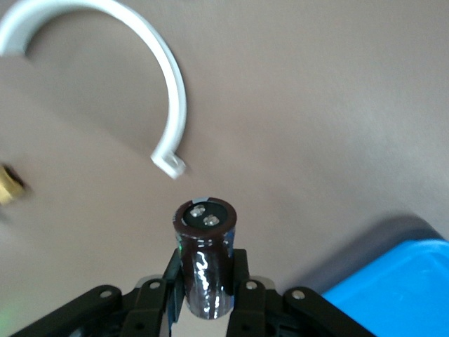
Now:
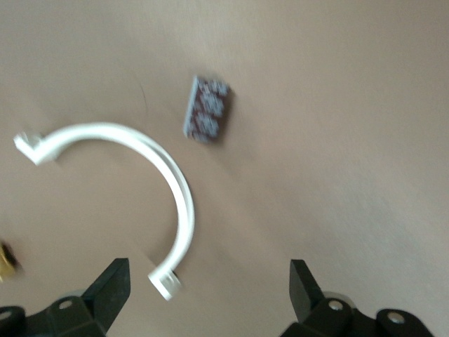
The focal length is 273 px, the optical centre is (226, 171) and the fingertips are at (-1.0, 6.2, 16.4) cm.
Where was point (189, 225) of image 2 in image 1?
[181, 99]
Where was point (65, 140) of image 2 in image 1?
[24, 21]
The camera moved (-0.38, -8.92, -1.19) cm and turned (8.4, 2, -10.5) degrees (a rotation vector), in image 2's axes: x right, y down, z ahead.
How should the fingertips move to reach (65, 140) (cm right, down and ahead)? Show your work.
Match in image 1: (24, 21)
Lens distortion: small
Without the rotation = (24, 21) rotated by (-8.4, -2, 10.5) degrees = (51, 34)
Shift in y = 34 − 140 = -106 px
Pixels from centre = 34 − 171 = -137 px
Depth = (focal length × move down − pixels from centre × move ahead) ÷ shift = (273 × (-8.92) − (-137) × (-1.19)) ÷ (-106) = (-2435.16 − 163.03) ÷ (-106) = -2598.19 ÷ (-106) = 24.5 cm
Right of the camera ≈ -14.6 cm
Down from the camera ≈ -2.8 cm
From the fingertips = (right, down, depth) − fingertips = (-14.6, -2.8, 24.5) − (-1.0, 6.2, 16.4) = (-13.6, -9.0, 8.1) cm
If I closed now, would that point be between the fingertips? no
